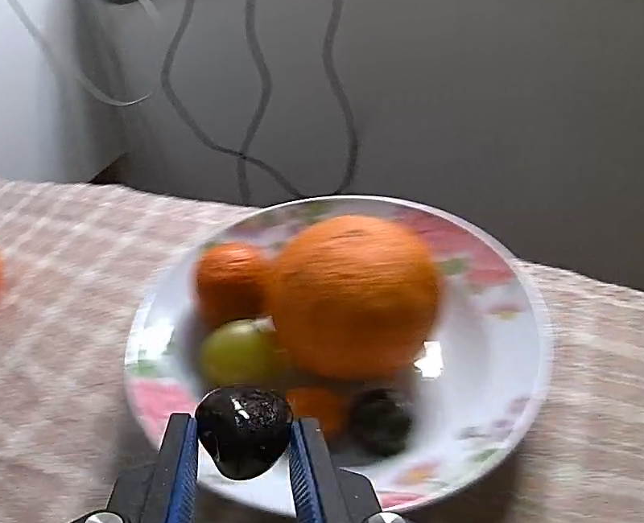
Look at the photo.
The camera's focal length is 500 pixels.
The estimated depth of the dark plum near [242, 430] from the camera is 0.113 m.
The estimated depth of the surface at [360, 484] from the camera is 0.092 m.
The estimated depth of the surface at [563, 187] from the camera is 0.520 m.
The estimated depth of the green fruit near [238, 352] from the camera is 0.193 m.
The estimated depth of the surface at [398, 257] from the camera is 0.185 m.
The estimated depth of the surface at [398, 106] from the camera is 0.542 m.
